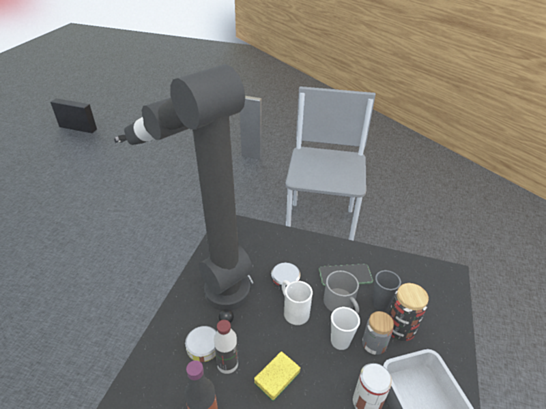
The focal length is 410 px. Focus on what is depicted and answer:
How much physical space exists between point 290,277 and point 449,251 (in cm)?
167.1

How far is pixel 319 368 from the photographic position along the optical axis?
39.59 inches

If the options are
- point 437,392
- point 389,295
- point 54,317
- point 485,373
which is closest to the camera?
point 437,392

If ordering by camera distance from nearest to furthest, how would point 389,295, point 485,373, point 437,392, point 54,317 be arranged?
point 437,392
point 389,295
point 485,373
point 54,317

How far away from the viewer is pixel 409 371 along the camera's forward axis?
100.1 centimetres

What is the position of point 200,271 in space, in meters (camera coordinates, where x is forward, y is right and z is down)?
(1.110, -0.197, 0.184)

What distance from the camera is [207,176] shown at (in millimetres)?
875

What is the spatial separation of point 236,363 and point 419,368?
452 mm

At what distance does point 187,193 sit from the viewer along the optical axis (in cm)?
288.9

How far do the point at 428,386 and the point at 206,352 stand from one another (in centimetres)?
54.1

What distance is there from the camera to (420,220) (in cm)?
271.0

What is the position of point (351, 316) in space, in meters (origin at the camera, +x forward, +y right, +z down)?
(1.028, 0.199, 0.284)

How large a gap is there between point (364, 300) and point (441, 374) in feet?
0.914

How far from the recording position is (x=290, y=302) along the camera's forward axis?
1048 millimetres

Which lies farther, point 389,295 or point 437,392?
point 389,295

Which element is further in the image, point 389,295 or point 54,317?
point 54,317

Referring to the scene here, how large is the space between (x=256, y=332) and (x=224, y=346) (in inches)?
6.93

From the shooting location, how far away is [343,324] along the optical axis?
105.7cm

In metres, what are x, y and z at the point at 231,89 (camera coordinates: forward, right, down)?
(0.770, -0.078, -0.218)

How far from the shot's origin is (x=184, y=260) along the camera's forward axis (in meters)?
2.404

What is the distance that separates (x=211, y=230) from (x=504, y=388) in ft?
5.478

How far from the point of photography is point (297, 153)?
2.472 m

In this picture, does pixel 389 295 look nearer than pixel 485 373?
Yes
